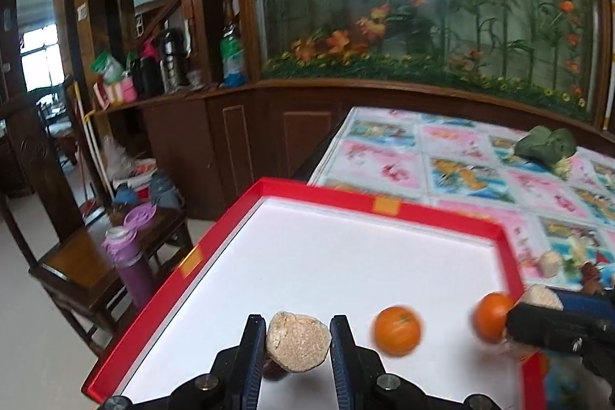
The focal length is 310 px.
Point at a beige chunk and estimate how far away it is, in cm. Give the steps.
Location: (299, 348)
Opposite edges: (293, 373), (302, 314)
Apparent span = √((302 − 293)² + (373 − 314)²) = 60 px
Actual span ≈ 2.3 cm
Distance from the camera = focal length × actual span ÷ apparent span = 310 × 2.3 ÷ 60 = 11.9 cm
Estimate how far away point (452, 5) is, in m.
0.927
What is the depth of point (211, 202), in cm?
165.4
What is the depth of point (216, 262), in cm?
26.0
